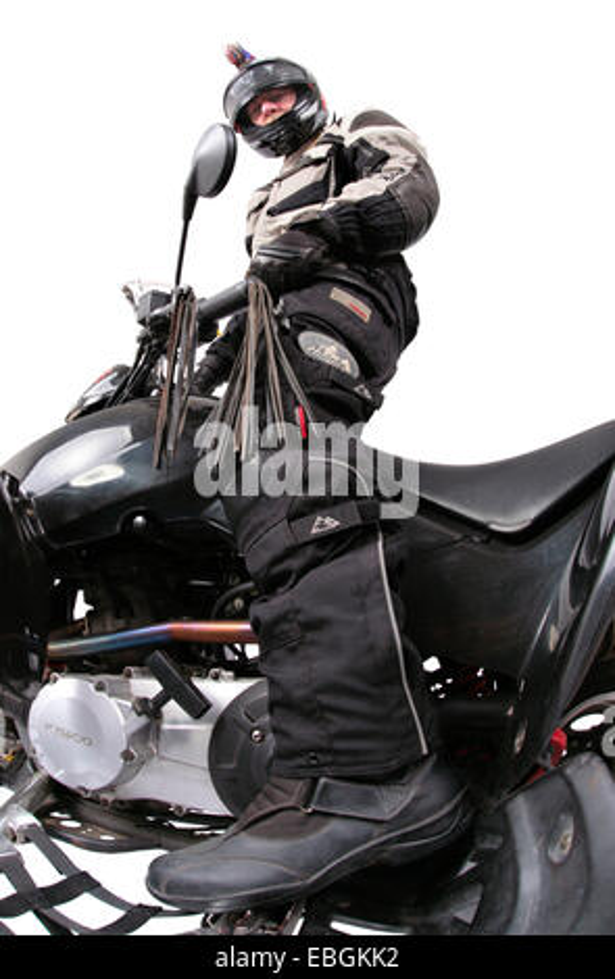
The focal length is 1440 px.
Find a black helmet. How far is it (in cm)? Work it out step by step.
Position in the image: (263, 82)
Edge pixels: (228, 48), (307, 140)
Span in pixels = sqrt((307 - 228)^2 + (140 - 48)^2) = 121 px
Actual span ≈ 26.6 cm
Depth = focal length * actual span / span in pixels = 1440 * 26.6 / 121 = 316.6 cm
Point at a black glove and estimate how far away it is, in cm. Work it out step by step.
Position in the image: (290, 261)
Edge pixels: (249, 275), (326, 244)
Span in pixels = sqrt((326 - 249)^2 + (275 - 244)^2) = 83 px
Actual span ≈ 15.8 cm
Depth = focal length * actual span / span in pixels = 1440 * 15.8 / 83 = 274.1 cm
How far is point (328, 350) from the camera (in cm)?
274.7
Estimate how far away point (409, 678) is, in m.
2.418
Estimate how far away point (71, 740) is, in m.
2.757
